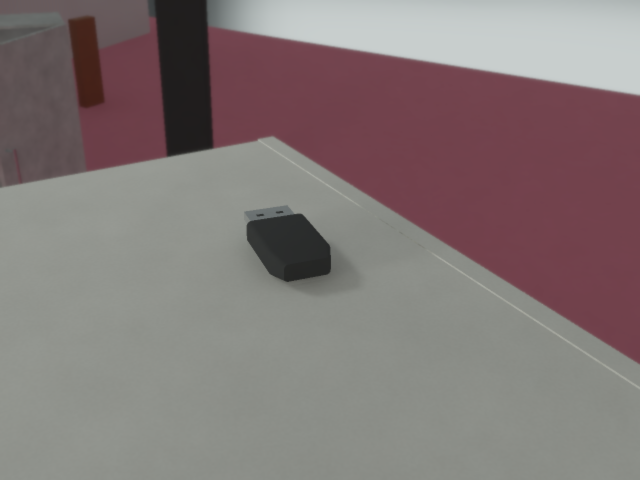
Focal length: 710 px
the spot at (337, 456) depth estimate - 5 inches
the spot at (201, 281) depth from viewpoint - 8 inches
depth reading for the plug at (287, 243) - 8 inches
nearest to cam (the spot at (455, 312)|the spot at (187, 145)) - The spot at (455, 312)
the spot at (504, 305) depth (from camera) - 7 inches
